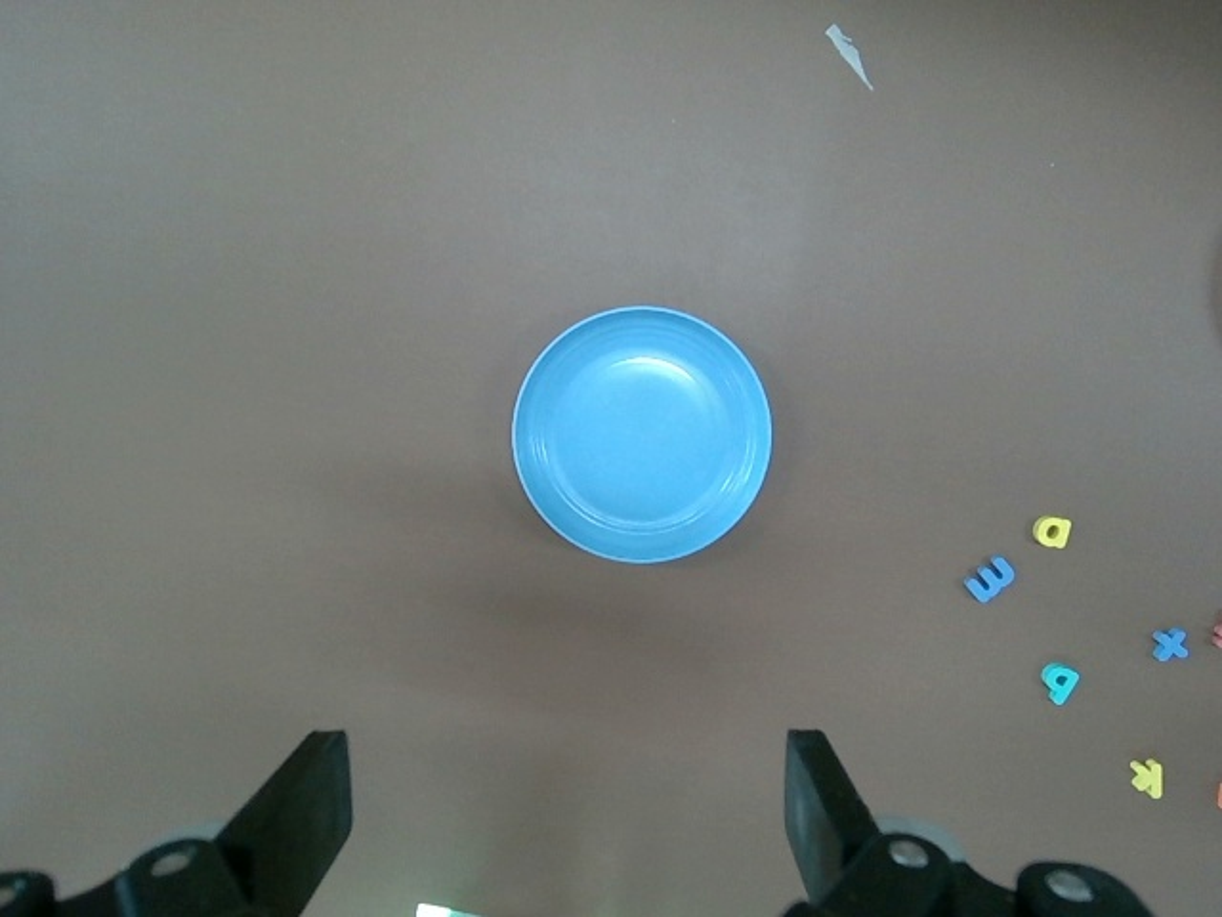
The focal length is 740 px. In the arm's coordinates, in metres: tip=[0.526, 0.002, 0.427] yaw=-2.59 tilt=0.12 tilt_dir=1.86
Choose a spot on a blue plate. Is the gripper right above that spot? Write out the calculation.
Blue plate: pixel (642, 421)
Where the gripper would land: (620, 436)
Error right in the image ≈ 0.018 m
Error up in the image ≈ 0.012 m
Image right, in the arm's axes = (cos(yaw), sin(yaw)) = (cos(-2.59), sin(-2.59)) = (-0.852, -0.524)
Image up, in the arm's axes = (-sin(yaw), cos(yaw)) = (0.524, -0.852)
Move = error right × image right + error up × image up = 0.018 × (-0.852, -0.524) + 0.012 × (0.524, -0.852) = (-0.009, -0.020) m
New position = tip + move = (0.526, 0.002) + (-0.009, -0.020) = (0.517, -0.018) m
Distance to move = √((-0.009)² + (-0.020)²) = 0.022 m
Lined up (within 0.02 m)? 0.022 ≥ 0.02, so no
